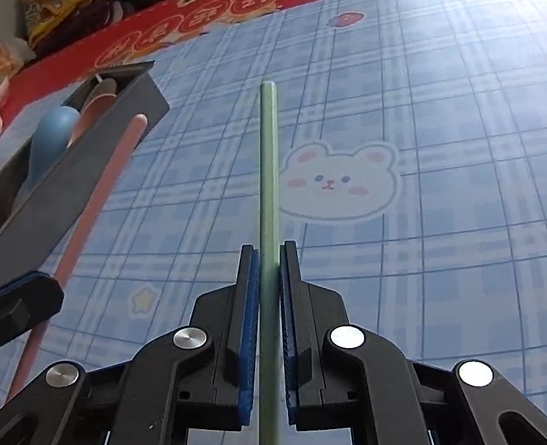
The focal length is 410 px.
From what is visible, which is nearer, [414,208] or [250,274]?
[250,274]

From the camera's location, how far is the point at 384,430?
59 mm

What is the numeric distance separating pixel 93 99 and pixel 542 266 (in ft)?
1.015

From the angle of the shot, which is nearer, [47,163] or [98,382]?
[98,382]

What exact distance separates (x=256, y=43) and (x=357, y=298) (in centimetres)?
25.0

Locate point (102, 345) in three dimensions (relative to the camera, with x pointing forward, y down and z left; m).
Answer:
(0.183, 0.063, 0.083)

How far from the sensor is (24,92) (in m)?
0.580

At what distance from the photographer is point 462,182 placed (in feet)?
0.526

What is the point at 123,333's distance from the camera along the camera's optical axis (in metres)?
0.183

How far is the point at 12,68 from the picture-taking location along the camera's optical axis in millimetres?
733

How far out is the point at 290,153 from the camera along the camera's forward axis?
8.50 inches

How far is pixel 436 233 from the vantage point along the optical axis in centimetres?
15.2

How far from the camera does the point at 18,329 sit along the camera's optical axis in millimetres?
136

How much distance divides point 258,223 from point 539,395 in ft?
0.466

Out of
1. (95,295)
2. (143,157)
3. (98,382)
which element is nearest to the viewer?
(98,382)

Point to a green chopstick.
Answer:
(267, 171)

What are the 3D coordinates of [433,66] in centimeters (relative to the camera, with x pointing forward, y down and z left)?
(21.3, -8.9, -9.5)

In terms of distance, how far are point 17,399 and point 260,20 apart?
37.1 centimetres
